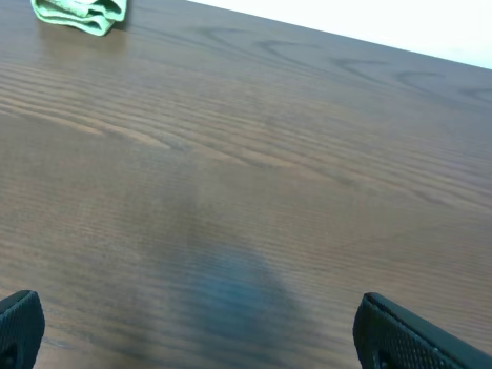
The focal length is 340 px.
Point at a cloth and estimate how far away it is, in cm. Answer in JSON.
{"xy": [89, 15], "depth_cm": 40.9}
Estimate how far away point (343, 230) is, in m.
0.29
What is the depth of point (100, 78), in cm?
36.6
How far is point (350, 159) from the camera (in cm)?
35.0
